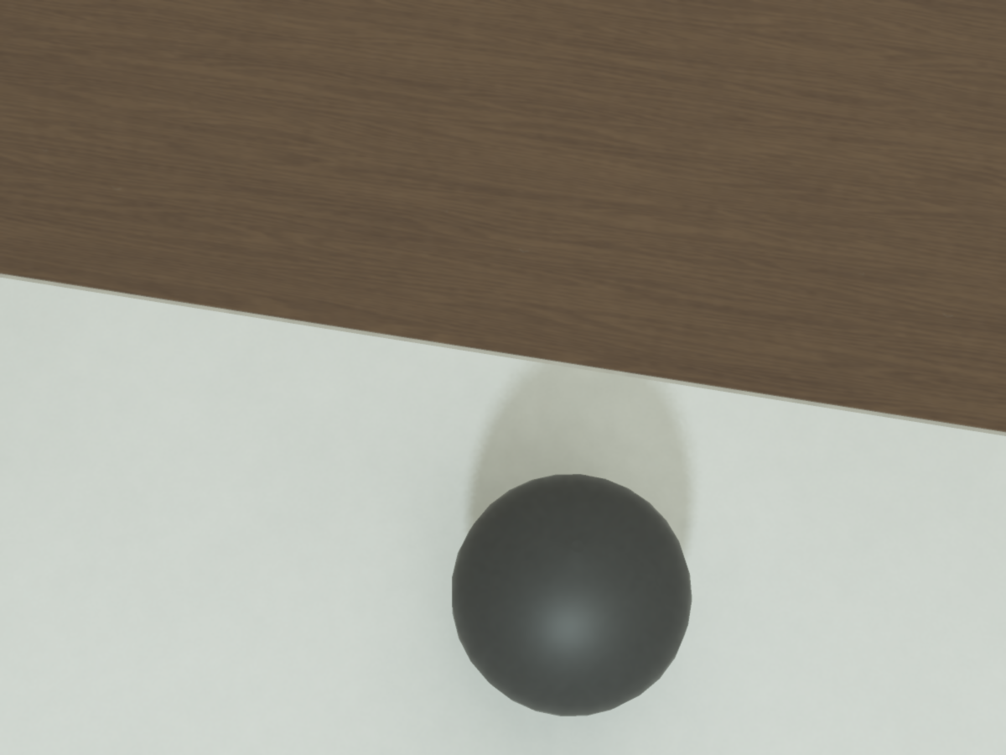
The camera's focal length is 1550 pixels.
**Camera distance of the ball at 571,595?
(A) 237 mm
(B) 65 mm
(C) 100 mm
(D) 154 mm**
A

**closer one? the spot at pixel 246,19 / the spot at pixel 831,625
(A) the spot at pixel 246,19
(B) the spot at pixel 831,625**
B

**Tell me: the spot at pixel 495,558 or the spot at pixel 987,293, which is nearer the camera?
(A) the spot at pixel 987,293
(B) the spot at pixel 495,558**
B

